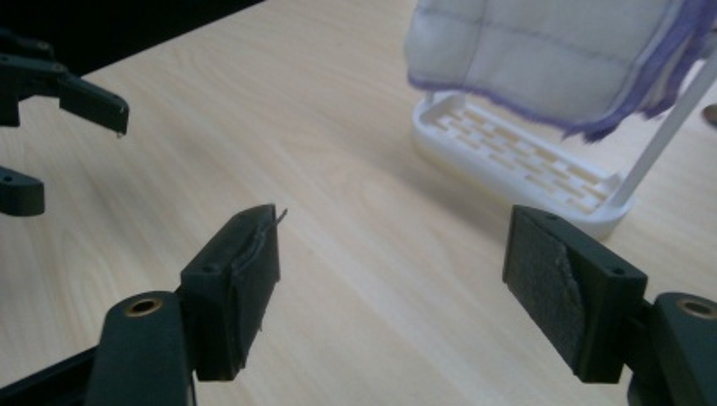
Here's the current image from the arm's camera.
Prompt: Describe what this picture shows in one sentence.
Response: A white and purple-edged cloth hangs over a small white rack with a slotted base on a light wooden surface, with black gripper jaws in the foreground and other dark mechanical parts at the left.

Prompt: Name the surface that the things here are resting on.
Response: A light wood-grain tabletop

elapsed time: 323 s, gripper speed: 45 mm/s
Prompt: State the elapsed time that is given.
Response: 323 s

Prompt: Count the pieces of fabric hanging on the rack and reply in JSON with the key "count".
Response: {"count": 1}

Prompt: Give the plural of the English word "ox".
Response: Oxen

Prompt: The point at (x=489, y=381) closer than the point at (x=75, y=259)? True or false?
Response: True

